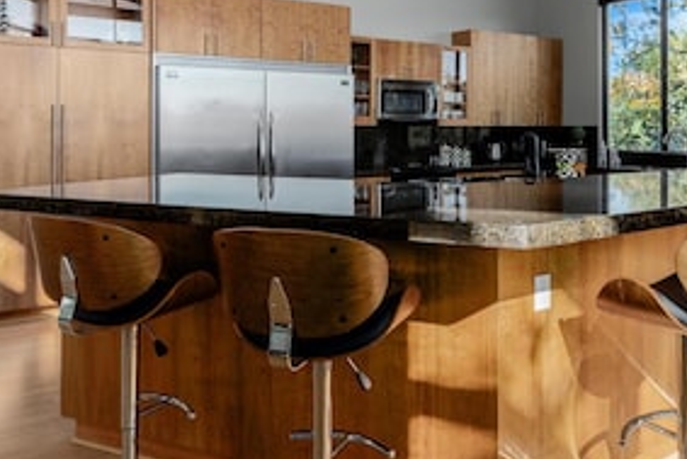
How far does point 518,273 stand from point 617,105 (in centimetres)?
584

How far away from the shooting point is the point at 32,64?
4958 millimetres

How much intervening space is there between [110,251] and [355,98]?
481 cm

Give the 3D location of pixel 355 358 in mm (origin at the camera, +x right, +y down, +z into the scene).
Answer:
(49, 380, 2415)

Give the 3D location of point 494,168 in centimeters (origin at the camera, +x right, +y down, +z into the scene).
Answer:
(151, -61, 751)

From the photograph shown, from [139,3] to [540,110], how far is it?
4.19 m

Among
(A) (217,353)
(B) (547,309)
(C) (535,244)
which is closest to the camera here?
(C) (535,244)

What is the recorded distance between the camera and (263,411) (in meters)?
2.62

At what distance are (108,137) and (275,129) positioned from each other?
46.0 inches

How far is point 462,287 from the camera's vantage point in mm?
2159

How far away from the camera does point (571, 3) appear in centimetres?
773

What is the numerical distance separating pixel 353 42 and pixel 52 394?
3.97 meters

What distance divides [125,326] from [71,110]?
324 centimetres

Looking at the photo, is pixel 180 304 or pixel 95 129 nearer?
pixel 180 304

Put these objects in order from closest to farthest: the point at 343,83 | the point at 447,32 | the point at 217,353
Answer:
the point at 217,353
the point at 343,83
the point at 447,32

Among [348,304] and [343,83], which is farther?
[343,83]

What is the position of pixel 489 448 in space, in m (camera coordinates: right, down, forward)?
(0.41, 0.60, 2.19)

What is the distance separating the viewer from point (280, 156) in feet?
19.1

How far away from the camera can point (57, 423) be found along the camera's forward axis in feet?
11.2

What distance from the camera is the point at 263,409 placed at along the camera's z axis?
2612 millimetres

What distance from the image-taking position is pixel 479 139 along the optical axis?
7.82 meters

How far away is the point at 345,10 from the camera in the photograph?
619cm

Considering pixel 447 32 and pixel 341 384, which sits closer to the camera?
pixel 341 384
